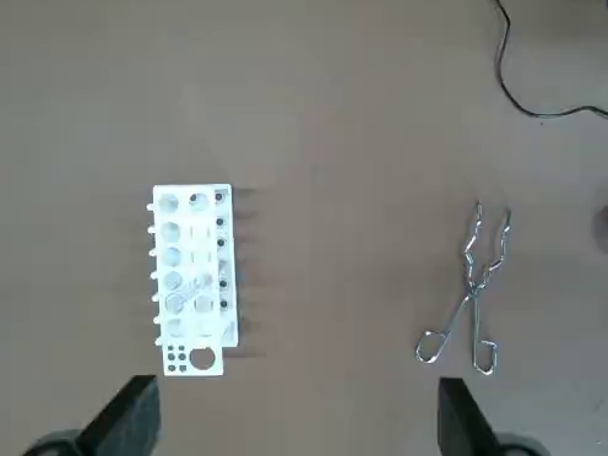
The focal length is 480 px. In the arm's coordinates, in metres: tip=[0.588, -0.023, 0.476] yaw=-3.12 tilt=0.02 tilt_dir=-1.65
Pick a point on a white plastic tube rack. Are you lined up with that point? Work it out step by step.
White plastic tube rack: pixel (191, 278)
Spot straight below the gripper: (326, 230)
Gap right in the picture ≈ -0.153 m
Gap up in the picture ≈ -0.046 m
Picture right, in the arm's axes = (cos(yaw), sin(yaw)) = (cos(-3.12), sin(-3.12)) = (-1.000, -0.022)
Picture up, in the arm's axes = (-sin(yaw), cos(yaw)) = (0.022, -1.000)
Move = gap right × picture right + gap up × picture up = -0.153 × (-1.000, -0.022) + (-0.046) × (0.022, -1.000) = (0.152, 0.049) m
Goal = tip + move = (0.588, -0.023) + (0.152, 0.049) = (0.740, 0.026) m
Length of the move = √(0.152² + 0.049²) = 0.160 m
Lined up (within 0.02 m)? 0.160 ≥ 0.02, so no
